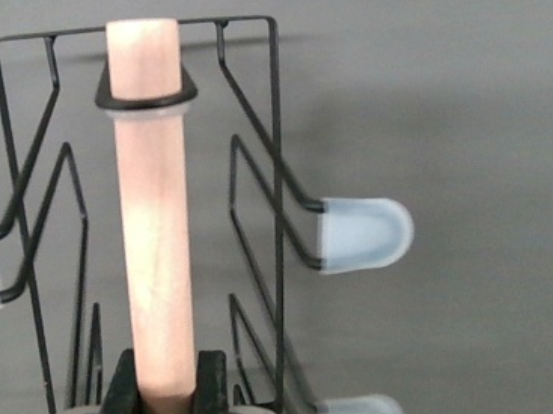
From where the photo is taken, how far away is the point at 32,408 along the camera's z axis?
412mm

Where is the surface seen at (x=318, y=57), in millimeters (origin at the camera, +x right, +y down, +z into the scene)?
(25, -91, 359)

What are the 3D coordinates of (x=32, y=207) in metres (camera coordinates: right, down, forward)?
(-0.159, 0.000, 0.367)

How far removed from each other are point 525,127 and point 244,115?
179 millimetres

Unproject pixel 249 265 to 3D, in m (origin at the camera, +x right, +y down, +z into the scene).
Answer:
(-0.019, 0.039, 0.397)

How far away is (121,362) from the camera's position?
0.151m

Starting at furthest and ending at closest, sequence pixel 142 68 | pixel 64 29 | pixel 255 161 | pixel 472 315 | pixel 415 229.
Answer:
pixel 472 315
pixel 415 229
pixel 255 161
pixel 64 29
pixel 142 68

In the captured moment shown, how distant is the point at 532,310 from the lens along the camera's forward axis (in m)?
0.433

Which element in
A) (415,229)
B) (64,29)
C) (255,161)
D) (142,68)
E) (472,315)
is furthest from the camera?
(472,315)

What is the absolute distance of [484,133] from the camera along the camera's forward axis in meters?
0.387

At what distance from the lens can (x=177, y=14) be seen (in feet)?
1.118

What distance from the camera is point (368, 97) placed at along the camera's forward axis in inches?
14.59

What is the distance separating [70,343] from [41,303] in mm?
36

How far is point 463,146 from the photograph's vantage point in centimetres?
38.9

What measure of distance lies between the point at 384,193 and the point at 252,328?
12.9cm

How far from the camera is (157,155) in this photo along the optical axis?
0.110 m

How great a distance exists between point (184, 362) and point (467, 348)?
1.152ft

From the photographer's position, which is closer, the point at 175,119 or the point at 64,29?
the point at 175,119

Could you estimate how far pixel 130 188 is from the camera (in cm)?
11.2

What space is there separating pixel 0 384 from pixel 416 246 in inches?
12.15

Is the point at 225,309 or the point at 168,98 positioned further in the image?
the point at 225,309

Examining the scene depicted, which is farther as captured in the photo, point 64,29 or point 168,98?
point 64,29

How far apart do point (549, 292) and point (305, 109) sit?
21.9cm
